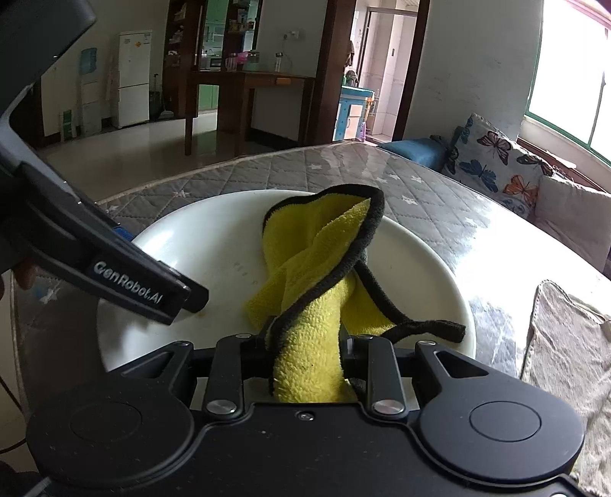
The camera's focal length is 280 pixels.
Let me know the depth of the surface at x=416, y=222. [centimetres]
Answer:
33.5
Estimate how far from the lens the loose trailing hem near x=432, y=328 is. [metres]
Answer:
0.138
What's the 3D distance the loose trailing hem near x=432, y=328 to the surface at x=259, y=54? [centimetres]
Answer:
283.2
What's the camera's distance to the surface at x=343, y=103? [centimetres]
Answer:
271.9
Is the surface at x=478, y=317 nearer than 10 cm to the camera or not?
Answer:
no
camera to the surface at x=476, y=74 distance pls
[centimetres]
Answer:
130.3
